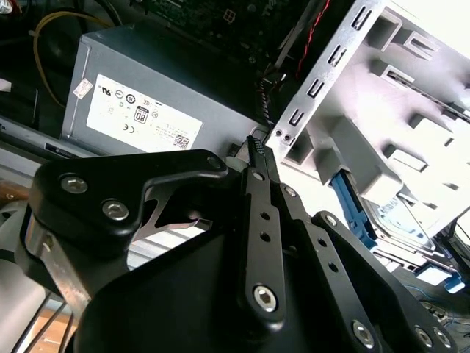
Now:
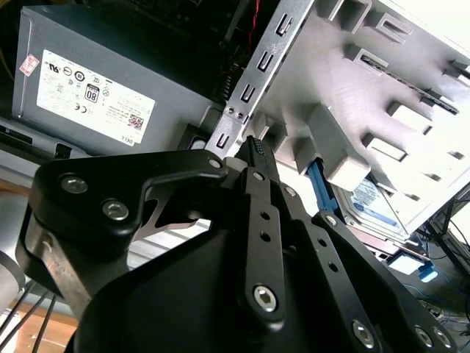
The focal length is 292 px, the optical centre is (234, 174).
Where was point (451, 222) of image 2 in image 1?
[457, 225]
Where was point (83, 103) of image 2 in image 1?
[131, 124]
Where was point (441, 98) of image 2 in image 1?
[465, 112]
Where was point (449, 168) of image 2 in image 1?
[467, 177]
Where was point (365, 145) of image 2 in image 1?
[387, 157]
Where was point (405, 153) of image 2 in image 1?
[425, 164]
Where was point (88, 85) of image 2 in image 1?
[138, 107]
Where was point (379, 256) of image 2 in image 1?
[407, 267]
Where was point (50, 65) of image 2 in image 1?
[103, 88]
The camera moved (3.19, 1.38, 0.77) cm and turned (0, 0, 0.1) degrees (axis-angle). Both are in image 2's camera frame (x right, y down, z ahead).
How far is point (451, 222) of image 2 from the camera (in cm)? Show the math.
In image 1: (457, 225)
Lens distortion: small
Without the rotation = (457, 225) rotated by (0, 0, -0.1) degrees = (457, 225)
Shift in x = 457 − 451 = 6 px, too small to triangulate
Depth ≈ 129.8 cm
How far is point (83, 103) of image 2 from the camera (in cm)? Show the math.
In image 1: (131, 124)
Lens distortion: small
Without the rotation = (131, 124) rotated by (0, 0, -0.1) degrees = (131, 124)
Shift in x = 131 − 83 = 48 px
Pixels from centre = 131 − 234 = -103 px
Depth = (focal length × move right − pixels from centre × move ahead) ÷ shift = (292 × 3.19 − (-103) × 0.77) ÷ 48 = (931.48 − (-79.31)) ÷ 48 = 1010.79 ÷ 48 = 21.1 cm
